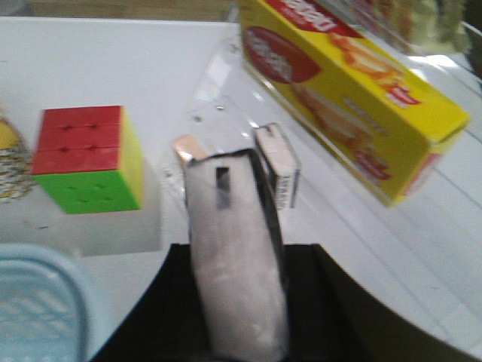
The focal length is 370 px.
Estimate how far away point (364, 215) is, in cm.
46.3
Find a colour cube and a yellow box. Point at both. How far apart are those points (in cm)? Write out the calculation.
Colour cube: pixel (87, 165), depth ≈ 37.7 cm
Yellow box: pixel (388, 124), depth ≈ 25.5 cm
Gap in the image plane ≈ 25.7 cm
Depth gap = 37.7 − 25.5 = 12.2 cm
Straight-line distance = √(gap in the image plane² + depth gap²) = √(25.7² + 12.2²) = 28.4 cm
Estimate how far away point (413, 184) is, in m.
0.281
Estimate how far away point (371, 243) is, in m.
0.442
